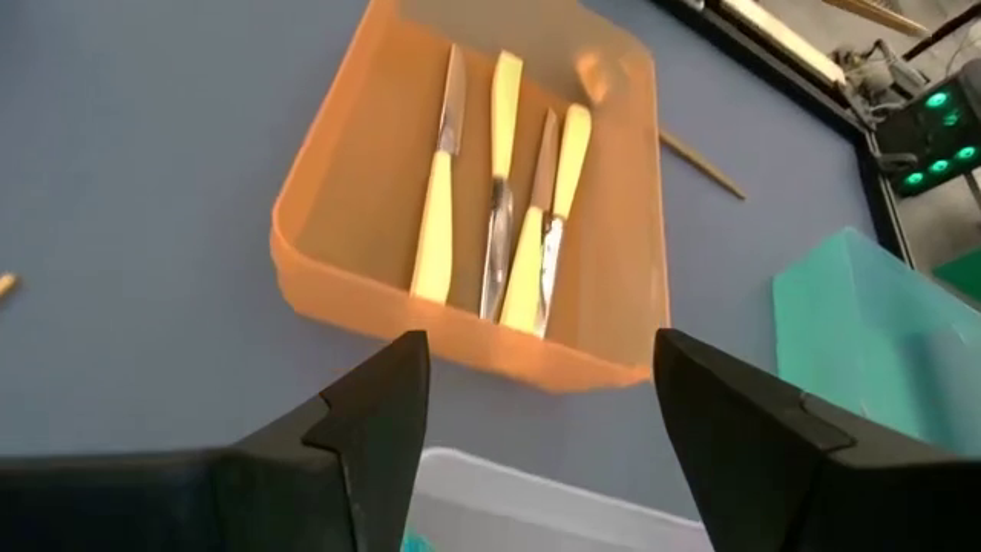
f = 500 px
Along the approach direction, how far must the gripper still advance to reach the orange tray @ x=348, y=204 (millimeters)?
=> Around 168 millimeters
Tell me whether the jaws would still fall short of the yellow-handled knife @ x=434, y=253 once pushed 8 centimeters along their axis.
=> Yes
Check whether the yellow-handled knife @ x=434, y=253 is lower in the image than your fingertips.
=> No
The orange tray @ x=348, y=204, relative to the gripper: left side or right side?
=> Left
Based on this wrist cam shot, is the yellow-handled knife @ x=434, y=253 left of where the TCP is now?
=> Yes
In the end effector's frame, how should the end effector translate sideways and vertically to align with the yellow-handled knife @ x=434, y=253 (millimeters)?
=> Left 41 millimeters and down 26 millimeters
